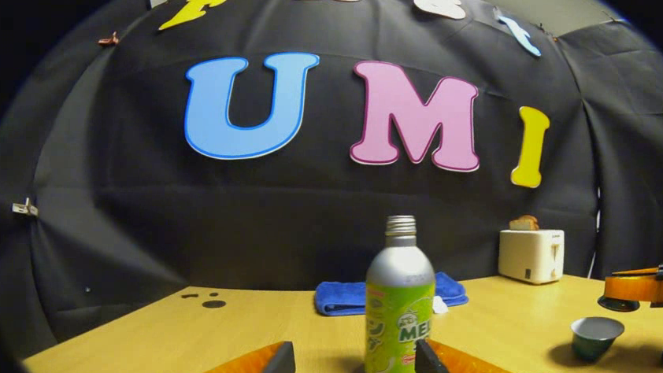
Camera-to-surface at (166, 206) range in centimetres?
49.9

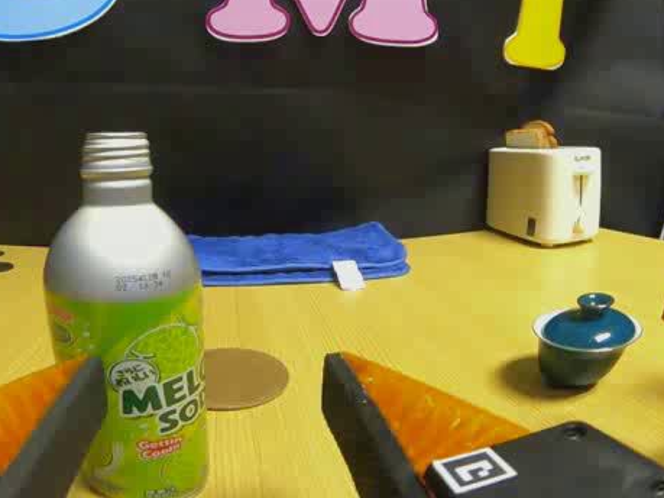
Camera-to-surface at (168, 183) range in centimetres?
60.7

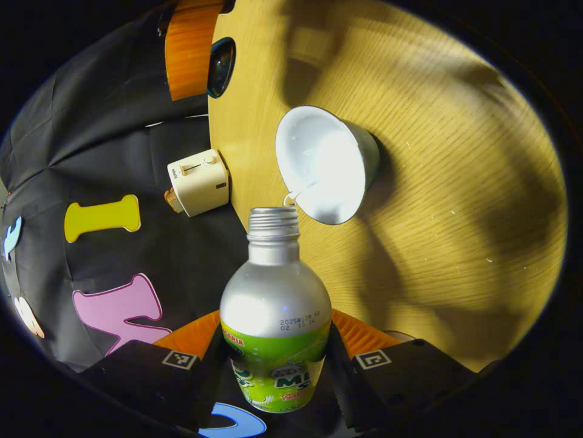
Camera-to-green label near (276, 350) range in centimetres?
7.4

